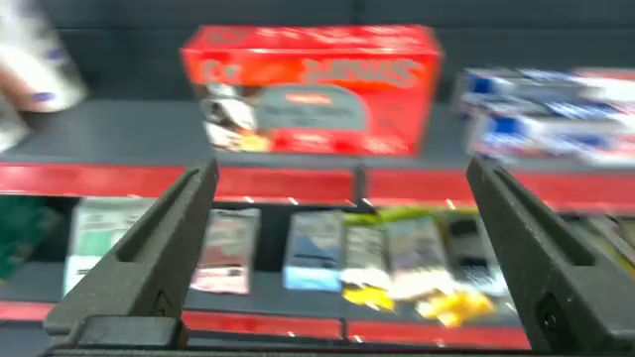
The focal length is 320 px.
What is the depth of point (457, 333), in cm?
67.2
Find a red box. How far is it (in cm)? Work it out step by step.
Location: (308, 89)
Endpoints: (311, 28), (312, 152)
Size in pixels = √((312 − 311)² + (152 − 28)²) = 124 px
Real size ≈ 13.2 cm
Distance = focal length × real size / size in pixels = 320 × 13.2 / 124 = 34.1 cm
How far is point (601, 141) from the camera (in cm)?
35.2
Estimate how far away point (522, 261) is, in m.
0.091
